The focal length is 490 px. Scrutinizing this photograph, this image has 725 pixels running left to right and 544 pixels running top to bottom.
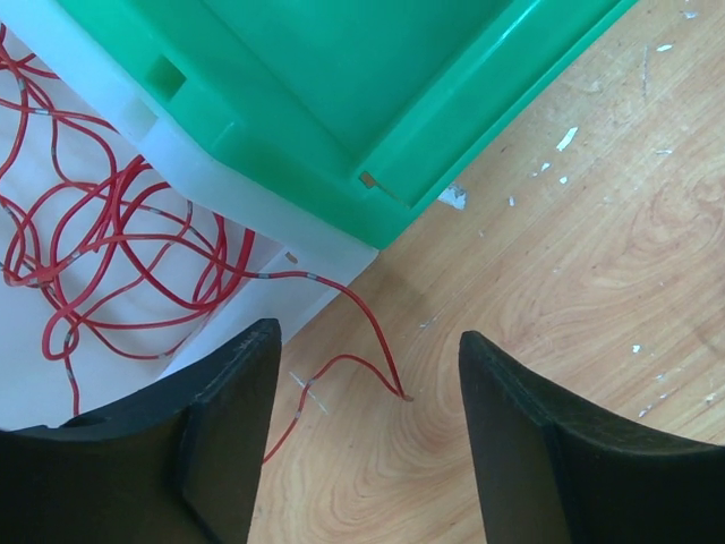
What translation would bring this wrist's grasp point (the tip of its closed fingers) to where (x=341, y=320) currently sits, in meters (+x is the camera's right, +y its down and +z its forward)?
(-0.010, -0.002, 0.037)

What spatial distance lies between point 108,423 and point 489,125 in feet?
0.342

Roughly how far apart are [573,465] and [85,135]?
189 millimetres

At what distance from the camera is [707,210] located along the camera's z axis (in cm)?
15.9

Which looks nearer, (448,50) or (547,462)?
(547,462)

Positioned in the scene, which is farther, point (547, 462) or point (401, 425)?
point (401, 425)

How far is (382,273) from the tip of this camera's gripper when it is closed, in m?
0.036

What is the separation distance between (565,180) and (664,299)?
55 mm

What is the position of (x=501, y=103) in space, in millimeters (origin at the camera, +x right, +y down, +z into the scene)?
(34, -41, 120)

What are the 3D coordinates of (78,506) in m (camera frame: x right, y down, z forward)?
(-0.031, 0.026, 0.054)

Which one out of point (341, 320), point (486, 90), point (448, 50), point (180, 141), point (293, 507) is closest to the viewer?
point (180, 141)

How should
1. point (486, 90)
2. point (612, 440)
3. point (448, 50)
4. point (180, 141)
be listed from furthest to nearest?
point (448, 50), point (486, 90), point (180, 141), point (612, 440)

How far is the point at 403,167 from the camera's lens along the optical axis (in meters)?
0.126

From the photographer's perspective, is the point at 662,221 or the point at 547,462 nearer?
the point at 547,462

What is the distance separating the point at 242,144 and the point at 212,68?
2.0 centimetres

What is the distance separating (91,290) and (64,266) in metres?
0.014

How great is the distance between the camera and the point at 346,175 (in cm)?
12.6

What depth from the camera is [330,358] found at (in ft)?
0.625

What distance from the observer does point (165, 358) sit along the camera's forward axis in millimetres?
196

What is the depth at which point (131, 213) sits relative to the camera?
18.4cm

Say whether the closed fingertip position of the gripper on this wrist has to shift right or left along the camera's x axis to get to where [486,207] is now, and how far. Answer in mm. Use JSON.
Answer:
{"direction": "right", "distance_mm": 41}

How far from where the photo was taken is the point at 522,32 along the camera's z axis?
4.49 inches

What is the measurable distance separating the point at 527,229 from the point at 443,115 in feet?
0.212

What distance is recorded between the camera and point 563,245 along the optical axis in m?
0.168

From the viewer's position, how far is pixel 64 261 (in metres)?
0.191

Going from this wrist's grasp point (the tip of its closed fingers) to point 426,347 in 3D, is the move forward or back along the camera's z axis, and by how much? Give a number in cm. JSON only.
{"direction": "forward", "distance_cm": 3.5}

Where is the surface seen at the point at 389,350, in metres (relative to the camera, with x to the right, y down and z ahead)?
(0.010, 0.030, 0.186)
